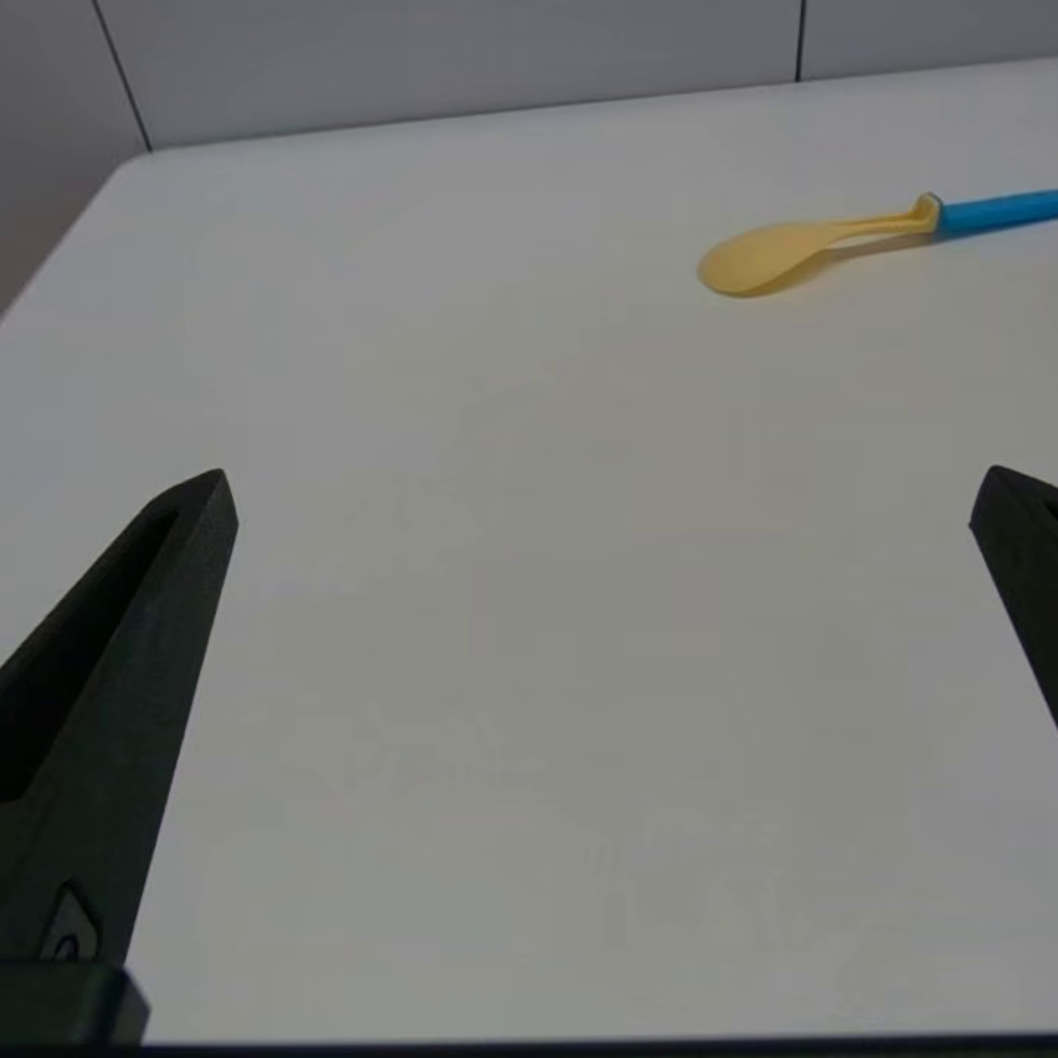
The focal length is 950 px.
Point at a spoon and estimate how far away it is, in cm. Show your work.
Pixel: (776, 247)
Endpoints: (698, 275), (1027, 192)
Size in pixels = √((1027 - 698)² + (275 - 192)²) = 339 px
Physical size ≈ 15.4 cm
Depth = focal length × physical size / size in pixels = 950 × 15.4 / 339 = 43.2 cm
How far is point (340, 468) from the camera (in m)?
0.347
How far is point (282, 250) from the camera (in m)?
0.483
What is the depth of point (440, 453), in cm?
34.6
